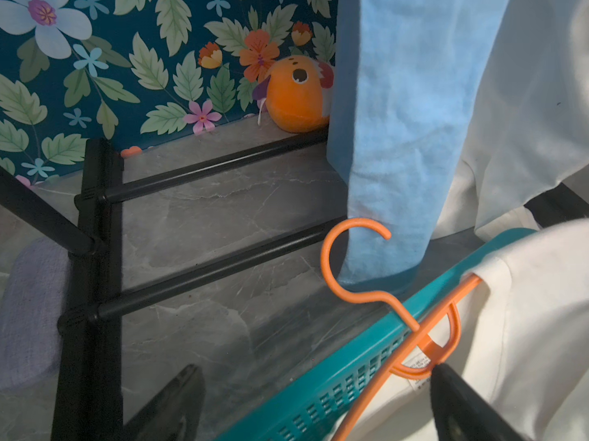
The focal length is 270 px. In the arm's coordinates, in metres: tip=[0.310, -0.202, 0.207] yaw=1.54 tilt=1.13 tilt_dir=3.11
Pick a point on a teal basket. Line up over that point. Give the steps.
Teal basket: pixel (324, 382)
Spot straight below the gripper: (322, 411)
Offset right in the image ~ 0.002 m
Offset up in the image ~ 0.012 m
Image right, in the arm's axes = (cos(yaw), sin(yaw)) = (cos(1.54), sin(1.54)) = (0.031, 1.000)
Image up, in the arm's axes = (-sin(yaw), cos(yaw)) = (-1.000, 0.031)
Move = offset right * image right + offset up * image up = 0.002 * (0.031, 1.000) + 0.012 * (-1.000, 0.031) = (-0.012, 0.002) m
Goal = tip + move = (0.310, -0.202) + (-0.012, 0.002) = (0.298, -0.200) m
Length of the move = sqrt((-0.012)**2 + 0.002**2) = 0.012 m
Lined up to begin with (within 0.02 m)? 0.012 < 0.02, so yes
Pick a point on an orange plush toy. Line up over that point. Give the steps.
Orange plush toy: pixel (298, 91)
Spot straight below the gripper: (322, 411)
Offset right in the image ~ -0.030 m
Offset up in the image ~ 0.359 m
Image right, in the arm's axes = (cos(yaw), sin(yaw)) = (cos(1.54), sin(1.54)) = (0.031, 1.000)
Image up, in the arm's axes = (-sin(yaw), cos(yaw)) = (-1.000, 0.031)
Move = offset right * image right + offset up * image up = -0.030 * (0.031, 1.000) + 0.359 * (-1.000, 0.031) = (-0.360, -0.019) m
Goal = tip + move = (0.310, -0.202) + (-0.360, -0.019) = (-0.050, -0.221) m
Length of the move = sqrt((-0.360)**2 + (-0.019)**2) = 0.361 m
Lined up to begin with (within 0.02 m)? 0.361 >= 0.02, so no
